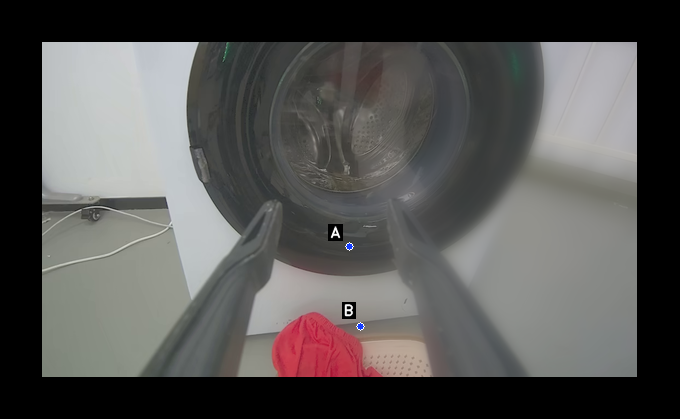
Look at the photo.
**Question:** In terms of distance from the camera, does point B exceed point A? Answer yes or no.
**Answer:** Yes

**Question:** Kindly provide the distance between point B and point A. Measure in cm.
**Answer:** Approximately 28.4 centimetres

